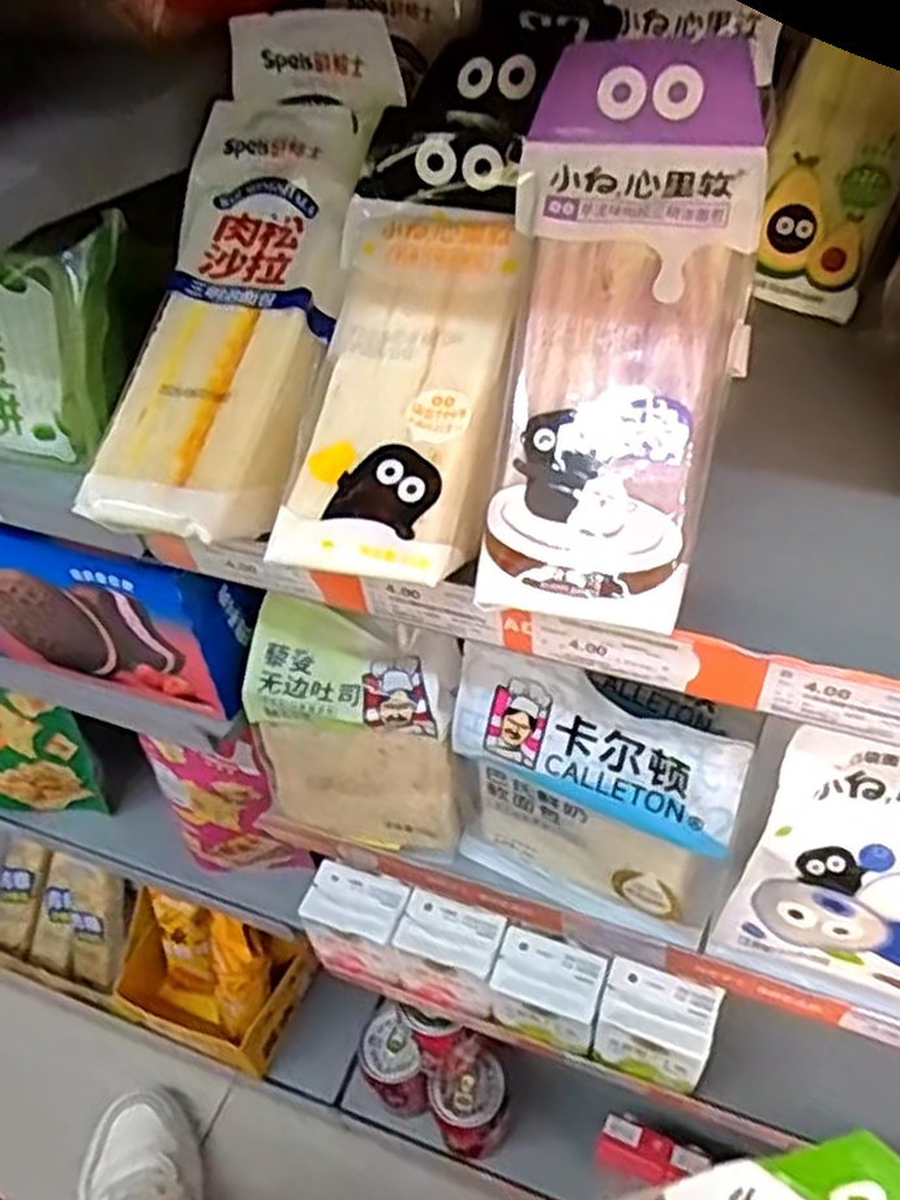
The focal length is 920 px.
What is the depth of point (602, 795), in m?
0.417
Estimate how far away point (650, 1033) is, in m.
0.538
